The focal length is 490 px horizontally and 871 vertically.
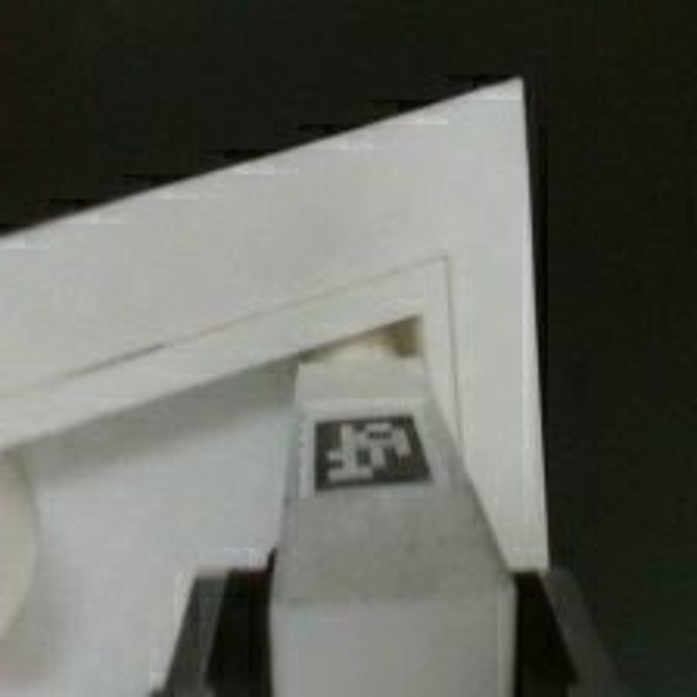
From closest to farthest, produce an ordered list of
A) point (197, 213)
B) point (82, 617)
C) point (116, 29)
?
point (197, 213), point (116, 29), point (82, 617)

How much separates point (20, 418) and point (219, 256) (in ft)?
0.175

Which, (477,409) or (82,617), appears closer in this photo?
(477,409)

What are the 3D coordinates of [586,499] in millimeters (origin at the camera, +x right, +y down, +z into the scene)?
(76, 29, 160)

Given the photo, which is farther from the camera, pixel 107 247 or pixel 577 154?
pixel 577 154

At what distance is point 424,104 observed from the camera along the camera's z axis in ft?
0.465

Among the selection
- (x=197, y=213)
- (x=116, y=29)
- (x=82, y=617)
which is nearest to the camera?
(x=197, y=213)

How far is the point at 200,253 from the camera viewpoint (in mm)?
116

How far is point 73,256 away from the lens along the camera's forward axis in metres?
0.115

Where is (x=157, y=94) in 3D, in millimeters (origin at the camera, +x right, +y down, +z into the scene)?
(-55, -39, 138)

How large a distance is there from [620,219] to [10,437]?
0.556ft

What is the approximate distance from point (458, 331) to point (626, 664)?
0.338ft

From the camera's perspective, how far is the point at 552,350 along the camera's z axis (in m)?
0.153

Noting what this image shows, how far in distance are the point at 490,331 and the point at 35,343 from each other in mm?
110

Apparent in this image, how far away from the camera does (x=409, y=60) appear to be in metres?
0.140

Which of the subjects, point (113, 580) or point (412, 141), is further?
point (113, 580)

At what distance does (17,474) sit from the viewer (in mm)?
146

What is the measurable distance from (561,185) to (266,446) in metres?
0.099

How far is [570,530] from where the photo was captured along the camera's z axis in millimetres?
161

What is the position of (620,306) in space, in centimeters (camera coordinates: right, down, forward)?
(8.3, -0.6, 15.2)

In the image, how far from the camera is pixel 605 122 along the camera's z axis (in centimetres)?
14.5

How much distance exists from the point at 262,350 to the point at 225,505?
0.046 m

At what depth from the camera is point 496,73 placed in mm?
142
